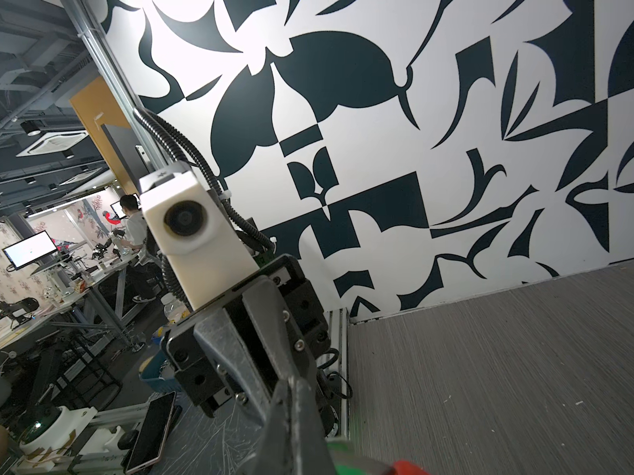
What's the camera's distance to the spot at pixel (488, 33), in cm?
The camera is 51 centimetres from the spot at pixel (488, 33).
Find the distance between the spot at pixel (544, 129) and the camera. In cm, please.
About 57 centimetres from the camera.
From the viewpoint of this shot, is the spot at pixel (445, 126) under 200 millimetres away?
No.
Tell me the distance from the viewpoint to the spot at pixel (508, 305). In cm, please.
Close to 59 centimetres.
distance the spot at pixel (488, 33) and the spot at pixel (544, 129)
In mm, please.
205 millimetres
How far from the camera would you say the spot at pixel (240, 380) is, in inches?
Roughly 5 inches.
